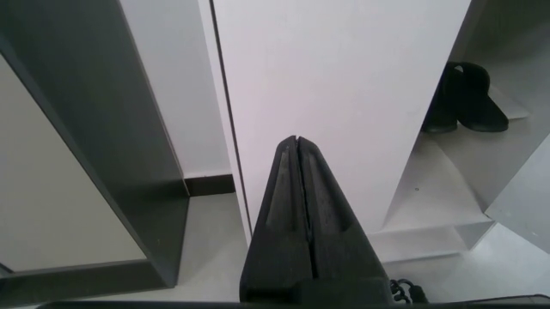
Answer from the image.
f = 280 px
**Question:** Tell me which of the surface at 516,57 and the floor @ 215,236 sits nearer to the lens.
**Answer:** Should be the surface at 516,57.

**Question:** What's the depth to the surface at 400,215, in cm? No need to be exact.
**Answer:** About 56 cm from the camera.

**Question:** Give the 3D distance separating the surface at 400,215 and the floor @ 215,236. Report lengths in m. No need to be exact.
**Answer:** ~0.43 m

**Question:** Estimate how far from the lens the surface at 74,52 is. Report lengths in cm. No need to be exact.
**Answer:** I'd estimate 34 cm.

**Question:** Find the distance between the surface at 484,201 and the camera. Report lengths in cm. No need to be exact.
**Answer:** About 55 cm from the camera.

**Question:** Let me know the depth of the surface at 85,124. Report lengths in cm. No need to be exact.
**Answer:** It's 35 cm away.

